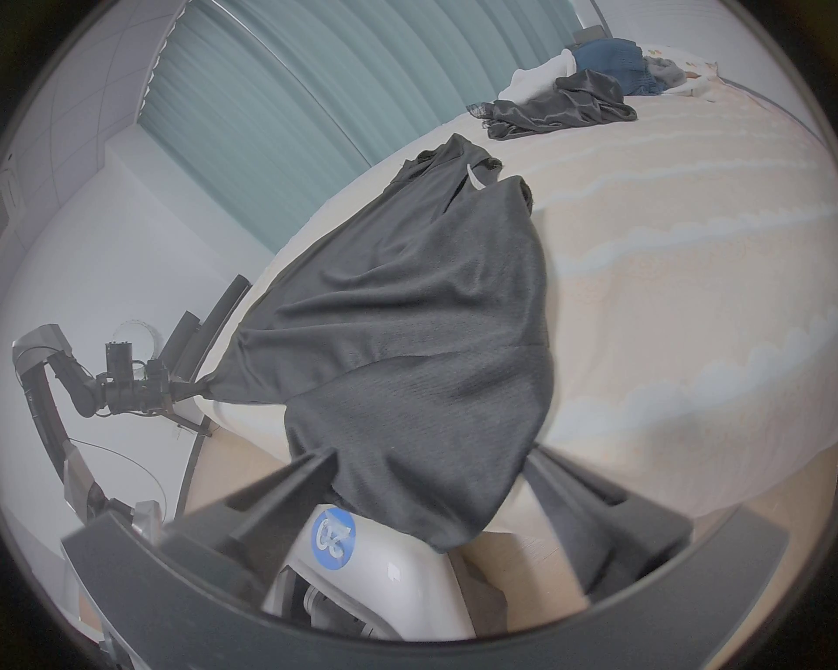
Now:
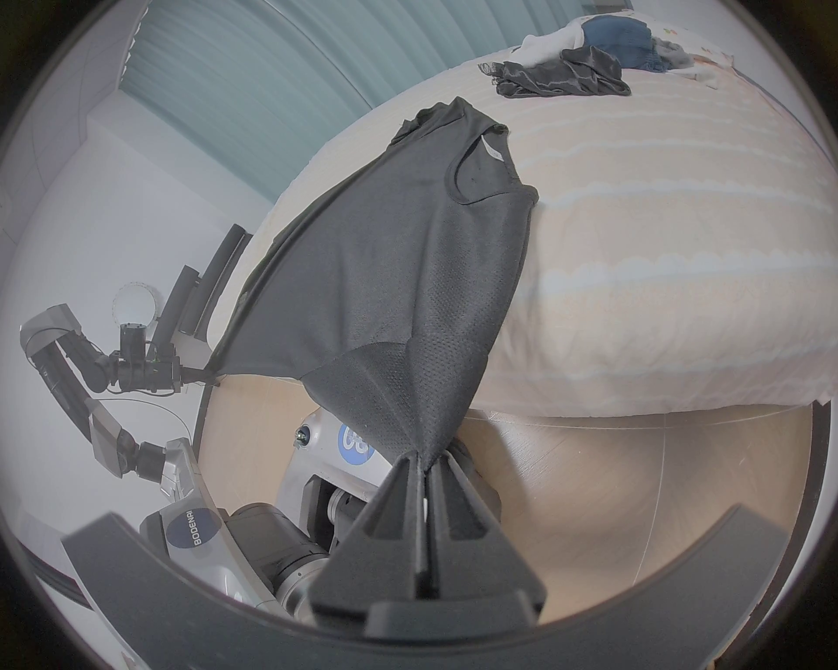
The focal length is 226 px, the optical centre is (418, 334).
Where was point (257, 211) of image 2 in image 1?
[260, 262]
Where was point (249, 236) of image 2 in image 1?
[251, 286]
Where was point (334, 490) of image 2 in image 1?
[309, 586]
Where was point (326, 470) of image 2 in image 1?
[299, 566]
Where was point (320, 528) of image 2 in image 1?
[295, 615]
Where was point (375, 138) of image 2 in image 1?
[365, 194]
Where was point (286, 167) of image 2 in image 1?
[290, 221]
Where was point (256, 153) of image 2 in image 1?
[262, 206]
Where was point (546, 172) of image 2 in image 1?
[562, 220]
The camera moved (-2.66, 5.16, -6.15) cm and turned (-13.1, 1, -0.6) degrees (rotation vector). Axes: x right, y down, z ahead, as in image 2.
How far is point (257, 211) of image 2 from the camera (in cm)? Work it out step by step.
In image 1: (260, 262)
Lens distortion: too large to triangulate
Depth by eye ~ 198.4 cm
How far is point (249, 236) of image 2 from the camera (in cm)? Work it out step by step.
In image 1: (251, 286)
Lens distortion: too large to triangulate
Depth by eye ~ 192.6 cm
